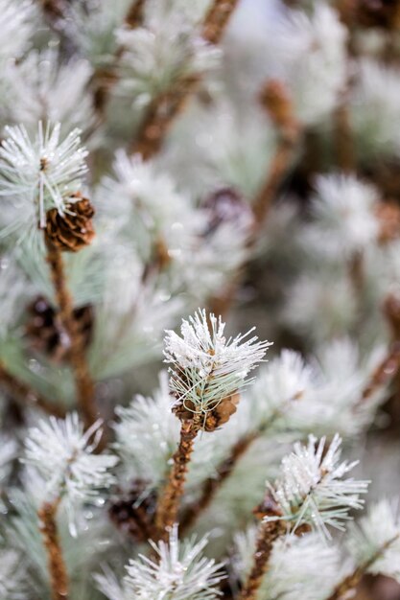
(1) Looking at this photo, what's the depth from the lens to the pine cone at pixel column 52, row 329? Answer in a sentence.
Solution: The photo places the pine cone at pixel column 52, row 329 at a depth of 721mm.
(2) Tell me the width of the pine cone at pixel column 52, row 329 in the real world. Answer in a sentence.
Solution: The pine cone at pixel column 52, row 329 has a width of 45mm.
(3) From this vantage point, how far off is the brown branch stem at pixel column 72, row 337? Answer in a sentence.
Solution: The depth of the brown branch stem at pixel column 72, row 337 is 695mm.
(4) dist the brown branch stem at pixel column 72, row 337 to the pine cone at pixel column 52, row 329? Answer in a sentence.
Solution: The distance separating the brown branch stem at pixel column 72, row 337 and the pine cone at pixel column 52, row 329 is roughly 31mm.
